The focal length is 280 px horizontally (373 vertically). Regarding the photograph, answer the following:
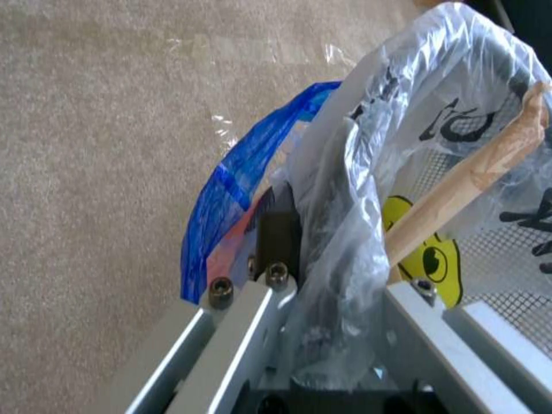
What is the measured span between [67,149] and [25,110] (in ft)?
0.18

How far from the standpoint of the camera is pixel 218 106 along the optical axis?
49.5cm

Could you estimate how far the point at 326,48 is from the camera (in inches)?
28.96

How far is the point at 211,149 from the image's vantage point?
1.527ft

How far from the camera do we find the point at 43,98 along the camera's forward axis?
347 millimetres

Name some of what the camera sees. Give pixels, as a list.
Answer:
- stick [460, 183]

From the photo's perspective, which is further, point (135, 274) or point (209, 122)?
point (209, 122)

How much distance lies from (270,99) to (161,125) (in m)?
0.23

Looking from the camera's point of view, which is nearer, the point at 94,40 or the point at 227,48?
the point at 94,40

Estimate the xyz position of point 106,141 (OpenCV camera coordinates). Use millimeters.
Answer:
(-228, -66, 376)

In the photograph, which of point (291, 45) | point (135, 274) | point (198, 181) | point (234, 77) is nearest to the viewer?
point (135, 274)

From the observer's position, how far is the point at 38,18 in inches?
14.40

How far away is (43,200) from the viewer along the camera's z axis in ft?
1.05

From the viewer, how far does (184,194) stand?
420 millimetres

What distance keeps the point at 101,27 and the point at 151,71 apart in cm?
7.8

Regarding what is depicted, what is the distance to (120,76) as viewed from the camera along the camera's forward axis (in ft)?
1.34

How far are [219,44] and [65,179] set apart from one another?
1.050 ft

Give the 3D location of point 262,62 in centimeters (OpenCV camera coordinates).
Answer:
(-2.8, -22.5, 58.6)
